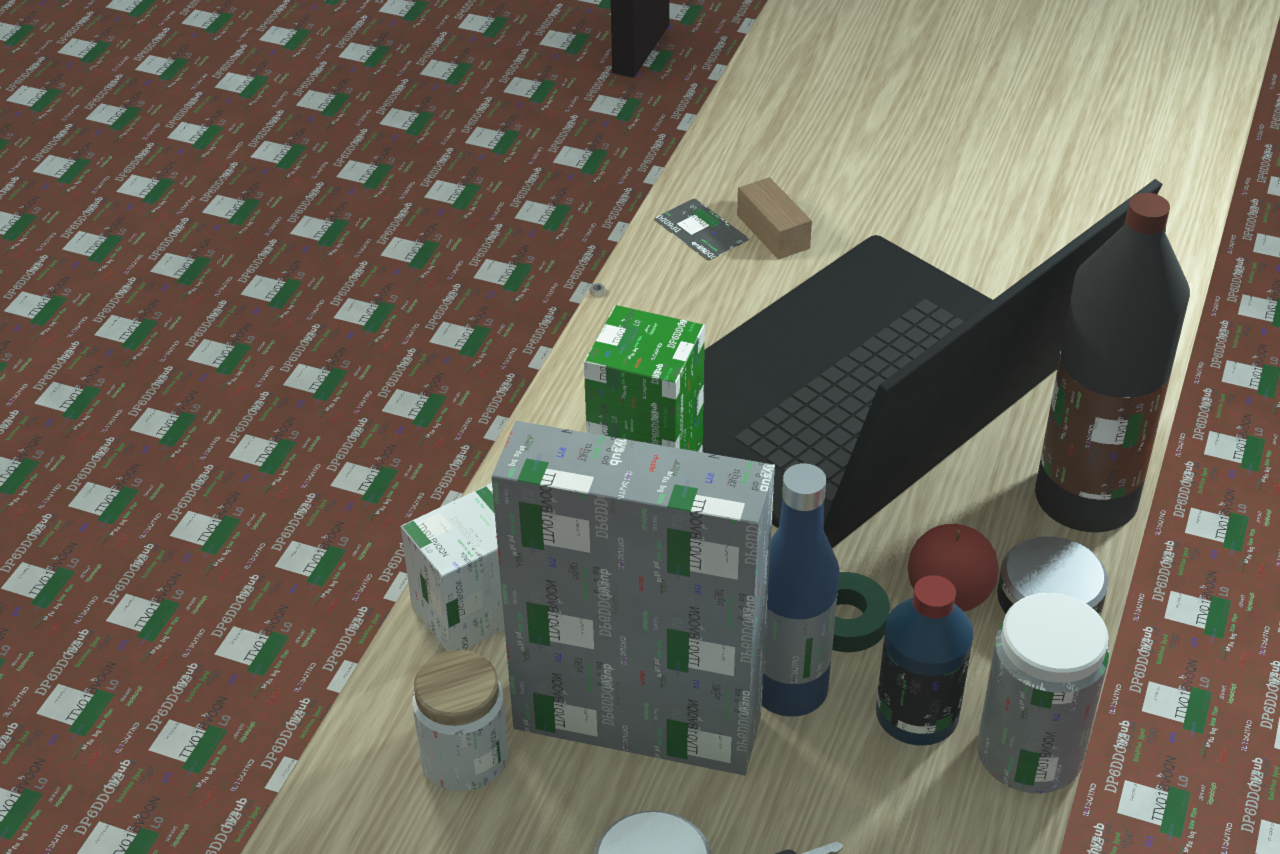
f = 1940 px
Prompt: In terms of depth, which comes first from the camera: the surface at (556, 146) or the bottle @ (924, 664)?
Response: the bottle @ (924, 664)

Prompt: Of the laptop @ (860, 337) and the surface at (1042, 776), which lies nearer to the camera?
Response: the surface at (1042, 776)

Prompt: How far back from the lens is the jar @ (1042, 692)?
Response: 1.36 m

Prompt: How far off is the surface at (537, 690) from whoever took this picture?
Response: 1.45 m

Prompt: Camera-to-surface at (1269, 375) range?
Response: 2.70 m

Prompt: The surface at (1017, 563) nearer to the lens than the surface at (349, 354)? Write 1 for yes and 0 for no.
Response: 1

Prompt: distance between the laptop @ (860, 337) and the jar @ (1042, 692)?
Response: 0.52 m

